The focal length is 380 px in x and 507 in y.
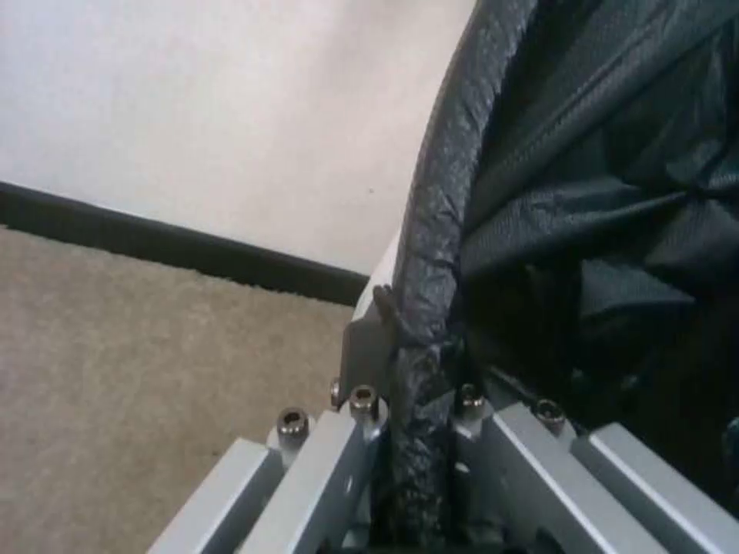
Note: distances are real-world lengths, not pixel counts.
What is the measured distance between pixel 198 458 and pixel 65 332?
191 millimetres

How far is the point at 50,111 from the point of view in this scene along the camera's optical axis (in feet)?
1.317

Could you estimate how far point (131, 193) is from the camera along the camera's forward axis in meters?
0.467

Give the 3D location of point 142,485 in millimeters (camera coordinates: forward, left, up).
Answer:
(377, 229, -156)

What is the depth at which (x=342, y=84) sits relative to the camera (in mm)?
428

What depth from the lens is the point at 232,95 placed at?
0.420 metres

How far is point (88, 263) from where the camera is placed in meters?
0.477

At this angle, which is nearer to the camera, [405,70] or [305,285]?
[405,70]

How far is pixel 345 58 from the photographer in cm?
41.1

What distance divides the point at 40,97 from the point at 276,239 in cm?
28.1

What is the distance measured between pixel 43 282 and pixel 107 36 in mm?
236

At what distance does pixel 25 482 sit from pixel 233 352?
0.216m

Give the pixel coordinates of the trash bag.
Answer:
(585,192)

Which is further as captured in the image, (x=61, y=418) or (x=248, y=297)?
(x=248, y=297)

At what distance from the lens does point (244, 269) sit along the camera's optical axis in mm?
547

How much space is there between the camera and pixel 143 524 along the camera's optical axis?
361 mm

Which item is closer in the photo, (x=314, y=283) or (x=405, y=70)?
(x=405, y=70)

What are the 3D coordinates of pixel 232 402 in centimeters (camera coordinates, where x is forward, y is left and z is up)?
(45.8, 16.6, -11.3)
